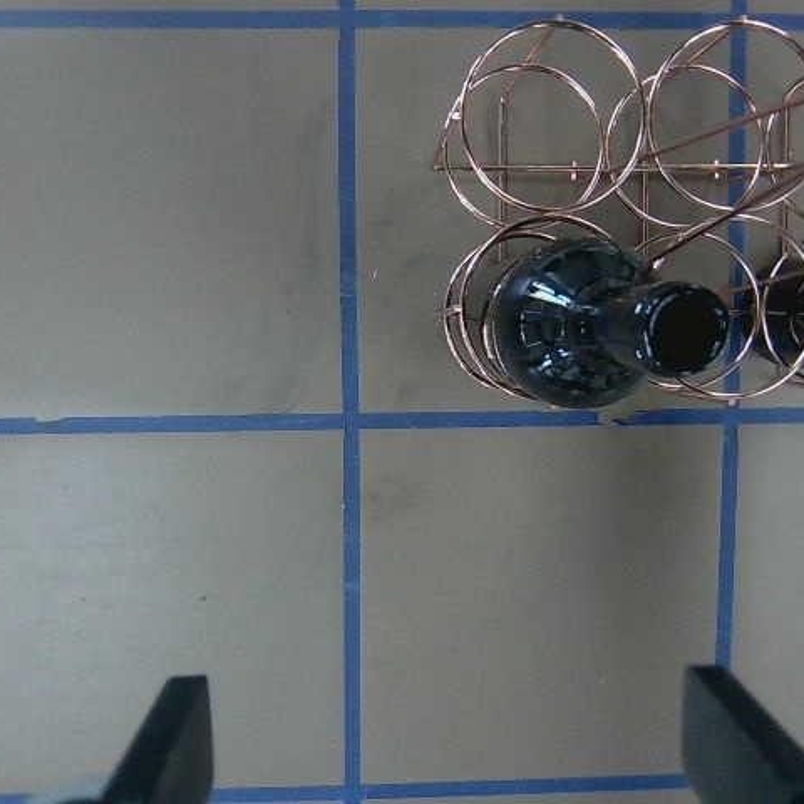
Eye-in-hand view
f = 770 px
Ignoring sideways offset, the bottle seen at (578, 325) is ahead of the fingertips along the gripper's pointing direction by 5.3 inches.
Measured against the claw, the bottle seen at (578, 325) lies right.
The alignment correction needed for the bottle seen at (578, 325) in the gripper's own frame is 2.4 inches to the right and 2.9 inches up.
